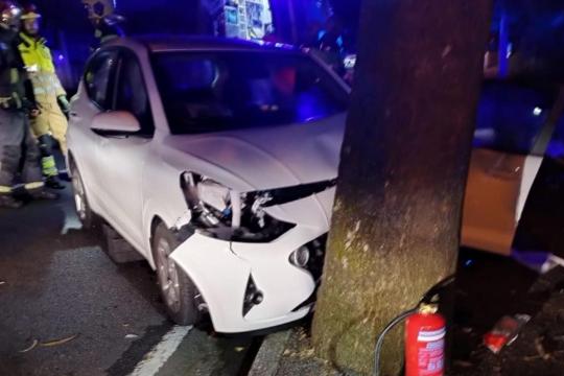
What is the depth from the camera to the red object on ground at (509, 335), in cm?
310.0
